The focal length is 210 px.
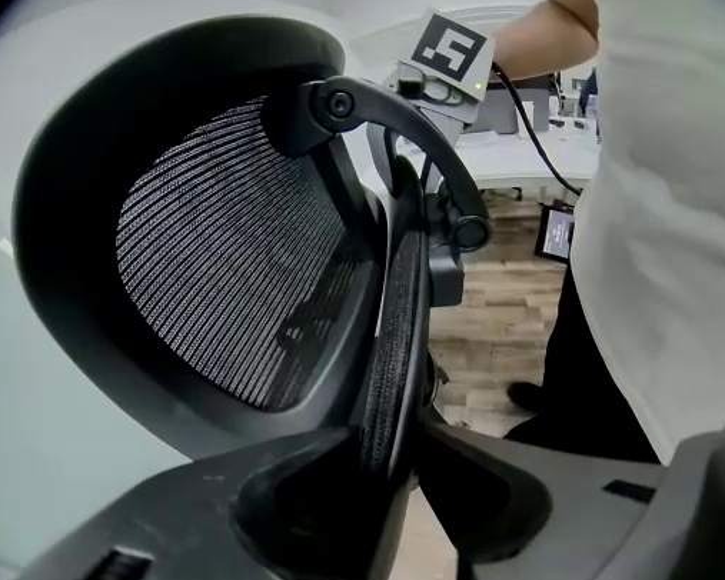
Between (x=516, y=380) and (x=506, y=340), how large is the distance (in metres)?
0.255

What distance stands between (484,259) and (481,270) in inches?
5.15

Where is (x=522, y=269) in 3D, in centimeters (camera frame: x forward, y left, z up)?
(137.4, -119.4, 18.5)

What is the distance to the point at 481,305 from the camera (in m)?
1.321

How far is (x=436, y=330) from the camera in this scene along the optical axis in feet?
4.322

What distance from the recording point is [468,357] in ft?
3.684

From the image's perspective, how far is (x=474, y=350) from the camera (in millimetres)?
1137

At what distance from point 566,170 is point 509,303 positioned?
2.869ft

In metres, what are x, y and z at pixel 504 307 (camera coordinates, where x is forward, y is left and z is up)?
(1.242, -0.930, -0.102)

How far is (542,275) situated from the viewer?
1280 mm

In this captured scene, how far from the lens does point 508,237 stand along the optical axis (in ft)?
5.204

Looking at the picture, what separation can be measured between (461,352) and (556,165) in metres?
1.110

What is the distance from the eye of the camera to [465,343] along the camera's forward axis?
118.9cm

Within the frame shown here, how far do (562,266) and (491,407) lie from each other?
1.243 m

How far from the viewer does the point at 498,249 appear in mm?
1569

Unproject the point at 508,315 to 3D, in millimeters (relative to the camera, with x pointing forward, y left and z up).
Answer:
(1196, -934, -145)

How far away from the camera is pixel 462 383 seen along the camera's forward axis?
1.040 metres

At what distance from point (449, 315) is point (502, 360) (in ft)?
1.488
